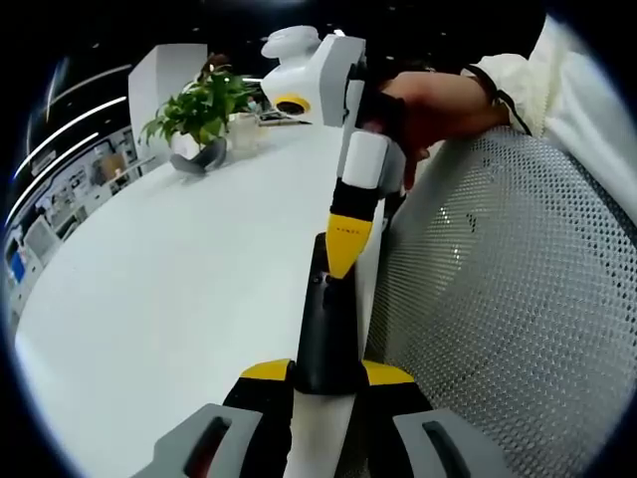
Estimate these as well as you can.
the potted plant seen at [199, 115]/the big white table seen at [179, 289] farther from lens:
potted plant
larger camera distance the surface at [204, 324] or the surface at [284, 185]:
surface at [284, 185]
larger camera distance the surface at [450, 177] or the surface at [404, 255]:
surface at [404, 255]
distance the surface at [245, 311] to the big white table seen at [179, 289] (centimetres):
8.7
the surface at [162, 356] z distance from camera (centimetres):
11.8
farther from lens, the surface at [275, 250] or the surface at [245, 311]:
surface at [275, 250]
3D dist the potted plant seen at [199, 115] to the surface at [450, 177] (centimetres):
64.0
